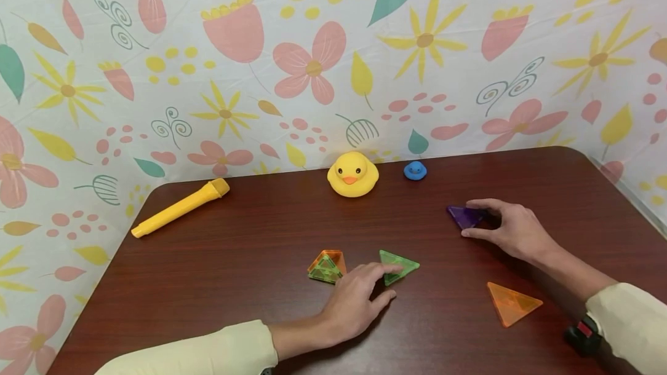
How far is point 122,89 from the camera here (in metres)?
0.523

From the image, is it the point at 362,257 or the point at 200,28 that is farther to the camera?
the point at 362,257

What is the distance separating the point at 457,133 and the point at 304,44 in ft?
1.179

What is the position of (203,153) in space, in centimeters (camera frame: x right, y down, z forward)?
(-29.7, -8.7, 64.7)

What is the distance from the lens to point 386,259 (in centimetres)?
51.7

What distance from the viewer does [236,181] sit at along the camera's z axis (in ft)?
2.411

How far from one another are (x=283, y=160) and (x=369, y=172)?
206 mm

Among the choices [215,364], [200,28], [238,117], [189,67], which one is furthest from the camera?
[238,117]

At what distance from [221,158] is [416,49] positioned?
1.525 feet

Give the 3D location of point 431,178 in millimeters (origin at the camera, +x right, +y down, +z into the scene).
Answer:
(209, -21, 647)

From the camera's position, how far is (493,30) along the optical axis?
0.436m

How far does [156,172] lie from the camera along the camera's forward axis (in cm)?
70.8

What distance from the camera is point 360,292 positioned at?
1.340ft

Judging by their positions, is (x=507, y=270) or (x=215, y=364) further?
(x=507, y=270)

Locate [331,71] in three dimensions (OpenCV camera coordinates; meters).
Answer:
(-0.004, -0.217, 0.501)

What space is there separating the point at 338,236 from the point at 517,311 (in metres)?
0.299

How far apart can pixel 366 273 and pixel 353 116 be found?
338mm

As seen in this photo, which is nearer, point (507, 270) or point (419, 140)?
point (507, 270)

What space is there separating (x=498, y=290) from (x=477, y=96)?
0.358 m

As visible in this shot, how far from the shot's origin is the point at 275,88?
1.678 ft

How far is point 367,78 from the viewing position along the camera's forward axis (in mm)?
517

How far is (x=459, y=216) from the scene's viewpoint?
0.565m

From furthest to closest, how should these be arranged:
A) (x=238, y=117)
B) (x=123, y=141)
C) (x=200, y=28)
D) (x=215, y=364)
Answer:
(x=123, y=141)
(x=238, y=117)
(x=200, y=28)
(x=215, y=364)
